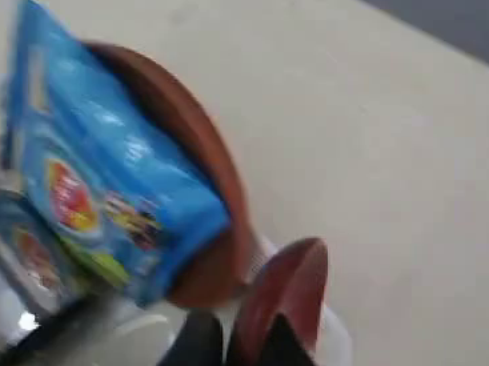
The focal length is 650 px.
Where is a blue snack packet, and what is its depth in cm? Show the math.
Position in the image: (129, 205)
Edges: (12, 73), (183, 265)
Apparent span = √((183 − 12)² + (265 − 73)²) = 257 px
Actual span ≈ 11.5 cm
Distance = focal length × actual span ÷ apparent span = 650 × 11.5 ÷ 257 = 29.1 cm
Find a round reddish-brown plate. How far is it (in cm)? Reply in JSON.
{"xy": [212, 276], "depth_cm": 30.6}
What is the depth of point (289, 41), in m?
0.415
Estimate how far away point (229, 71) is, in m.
0.409
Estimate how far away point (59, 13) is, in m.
0.420
